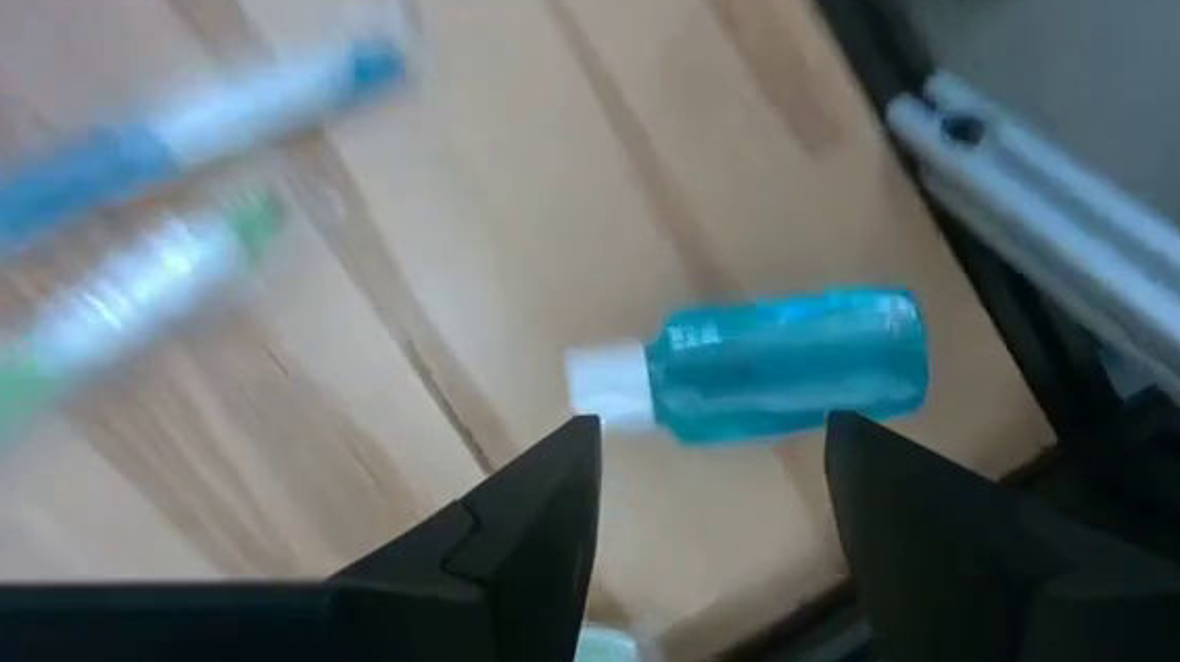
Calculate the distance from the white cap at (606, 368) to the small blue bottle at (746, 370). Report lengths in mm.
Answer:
36 millimeters
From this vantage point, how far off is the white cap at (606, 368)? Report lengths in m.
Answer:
0.175 meters
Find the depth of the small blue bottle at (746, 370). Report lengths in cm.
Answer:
16.6 centimeters
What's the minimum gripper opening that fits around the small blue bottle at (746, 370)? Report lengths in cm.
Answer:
3.4 centimeters
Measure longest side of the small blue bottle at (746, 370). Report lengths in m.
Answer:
0.091 meters
